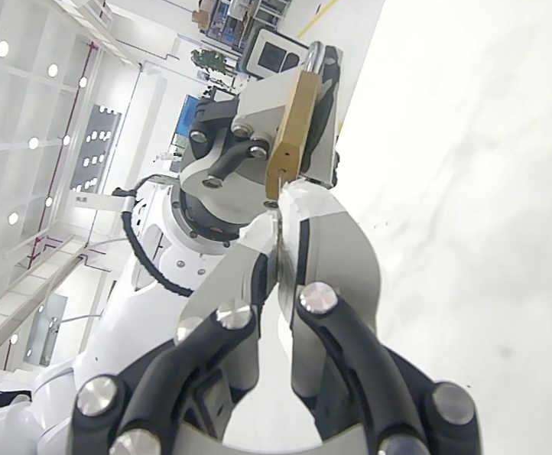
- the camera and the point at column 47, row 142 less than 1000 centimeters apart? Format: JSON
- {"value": true}
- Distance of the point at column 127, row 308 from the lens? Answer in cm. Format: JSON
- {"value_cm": 33.8}
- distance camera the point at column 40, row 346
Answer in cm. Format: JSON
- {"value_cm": 656.4}
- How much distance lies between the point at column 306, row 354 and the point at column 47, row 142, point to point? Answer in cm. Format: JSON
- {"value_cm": 829.4}
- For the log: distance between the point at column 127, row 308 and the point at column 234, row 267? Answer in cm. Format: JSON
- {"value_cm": 27.6}
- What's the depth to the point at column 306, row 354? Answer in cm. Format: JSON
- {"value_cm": 9.3}
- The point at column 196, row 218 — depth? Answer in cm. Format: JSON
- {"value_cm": 25.8}
